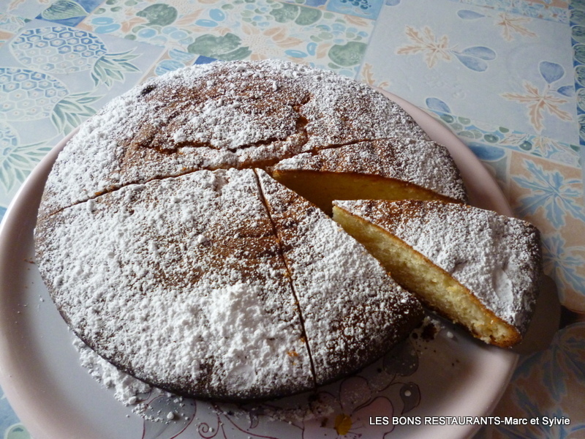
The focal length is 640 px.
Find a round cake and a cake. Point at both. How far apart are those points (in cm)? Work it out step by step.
Round cake: pixel (228, 230), depth ≈ 34.2 cm
Cake: pixel (455, 260), depth ≈ 33.4 cm
Gap in the image plane ≈ 12.0 cm
Depth gap = 34.2 - 33.4 = 0.8 cm
Distance = √(gap in the image plane² + depth gap²) = √(12.0² + 0.8²) = 12.0 cm
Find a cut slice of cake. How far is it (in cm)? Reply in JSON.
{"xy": [180, 285], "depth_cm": 32.4}
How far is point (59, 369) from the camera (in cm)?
33.0
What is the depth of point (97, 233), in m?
0.342
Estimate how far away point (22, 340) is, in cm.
33.6
